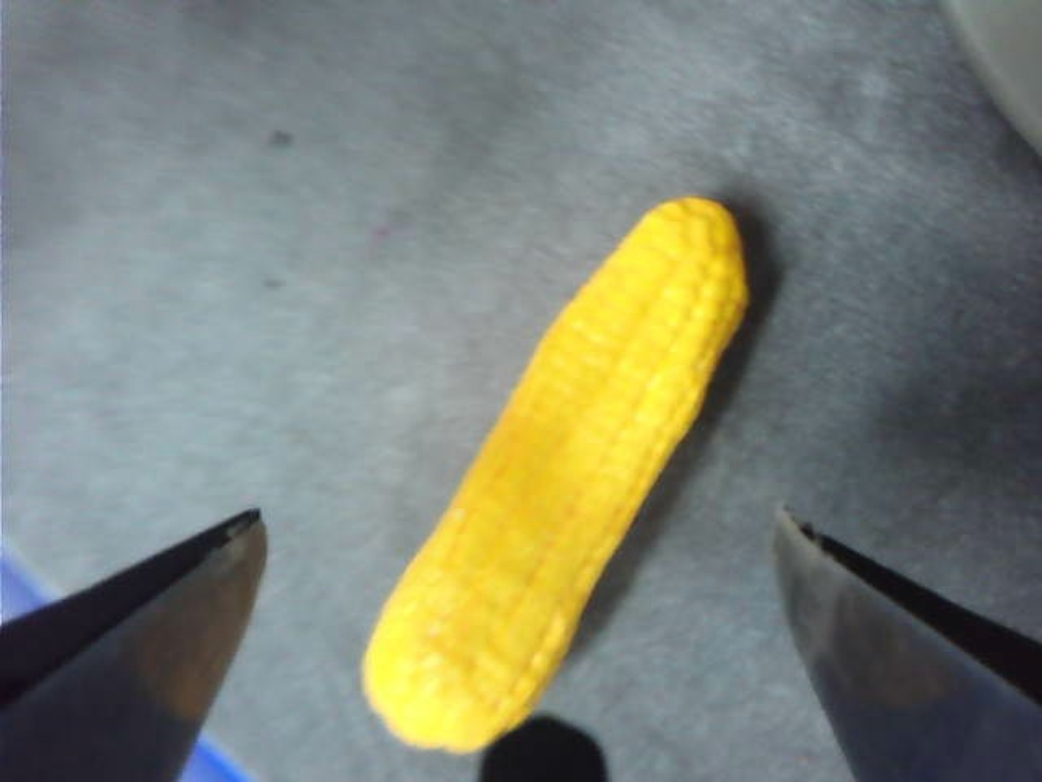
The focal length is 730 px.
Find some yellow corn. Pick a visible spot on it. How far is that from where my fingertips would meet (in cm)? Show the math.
Where the fingertips would meet: pixel (533, 530), depth ≈ 13.4 cm
Yellow corn: pixel (476, 628), depth ≈ 15.6 cm
Forward = object depth − fingertip depth = 15.6 − 13.4 = 2.2 cm
Right of the fingertips ≈ -1.2 cm
Down from the fingertips ≈ 2.5 cm
Distance = √(forward² + right² + down²) = √(2.2² + (-1.2)² + 2.5²) = 3.5 cm
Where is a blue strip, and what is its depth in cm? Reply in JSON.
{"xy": [23, 595], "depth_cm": 22.8}
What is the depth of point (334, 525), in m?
0.203
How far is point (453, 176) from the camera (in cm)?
19.9
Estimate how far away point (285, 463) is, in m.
0.207
